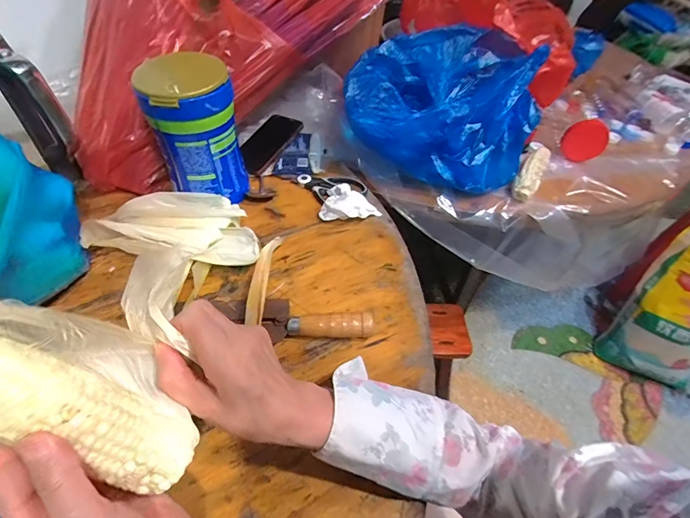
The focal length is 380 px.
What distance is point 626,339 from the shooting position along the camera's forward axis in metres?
1.246

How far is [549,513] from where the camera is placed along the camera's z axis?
289 mm

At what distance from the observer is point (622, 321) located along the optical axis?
128.3 cm

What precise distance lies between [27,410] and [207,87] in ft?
1.446

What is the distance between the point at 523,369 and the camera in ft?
4.301

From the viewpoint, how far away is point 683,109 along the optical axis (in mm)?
898

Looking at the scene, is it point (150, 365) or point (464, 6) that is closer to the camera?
point (150, 365)

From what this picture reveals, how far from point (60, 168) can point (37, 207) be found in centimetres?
17.1

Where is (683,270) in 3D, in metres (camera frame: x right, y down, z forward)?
(0.989, 0.033, 1.107)

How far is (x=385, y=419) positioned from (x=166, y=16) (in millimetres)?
659

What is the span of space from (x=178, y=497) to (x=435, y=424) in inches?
9.87

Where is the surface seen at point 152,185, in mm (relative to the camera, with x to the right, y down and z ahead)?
(-330, -126, 649)

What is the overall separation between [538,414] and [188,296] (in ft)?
3.782

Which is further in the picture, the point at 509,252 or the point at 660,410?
the point at 660,410

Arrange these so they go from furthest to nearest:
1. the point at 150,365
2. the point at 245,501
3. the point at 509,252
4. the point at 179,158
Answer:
the point at 509,252 > the point at 179,158 > the point at 245,501 > the point at 150,365

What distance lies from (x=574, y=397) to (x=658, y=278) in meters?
0.466

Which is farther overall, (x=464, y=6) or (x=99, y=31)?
(x=464, y=6)

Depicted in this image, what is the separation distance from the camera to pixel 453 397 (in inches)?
48.02

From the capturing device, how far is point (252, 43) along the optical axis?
609mm

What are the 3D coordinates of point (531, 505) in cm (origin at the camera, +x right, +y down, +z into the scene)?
(15.0, 19.8, 30.5)

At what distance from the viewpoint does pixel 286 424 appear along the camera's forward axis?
11.58 inches

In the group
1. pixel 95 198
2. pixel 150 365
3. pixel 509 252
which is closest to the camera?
pixel 150 365

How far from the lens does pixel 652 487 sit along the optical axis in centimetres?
24.7
